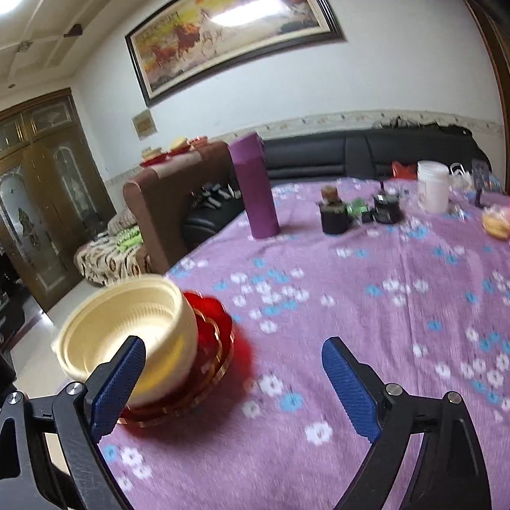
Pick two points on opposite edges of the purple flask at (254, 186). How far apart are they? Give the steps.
Actual size ≈ 6.2 cm
Endpoints: (240, 190), (270, 183)
Size in pixels = sqrt((270 - 240)^2 + (190 - 183)^2) = 31 px
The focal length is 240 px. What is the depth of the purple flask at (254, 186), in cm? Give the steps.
Distance from the camera = focal length * actual size / size in pixels = 240 * 6.2 / 31 = 48.0 cm
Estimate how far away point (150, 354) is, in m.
0.173
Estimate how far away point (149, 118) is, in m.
2.030
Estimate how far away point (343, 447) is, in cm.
15.3
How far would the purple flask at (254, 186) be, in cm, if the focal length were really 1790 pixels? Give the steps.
Distance from the camera = focal length * actual size / size in pixels = 1790 * 6.2 / 31 = 358.0 cm
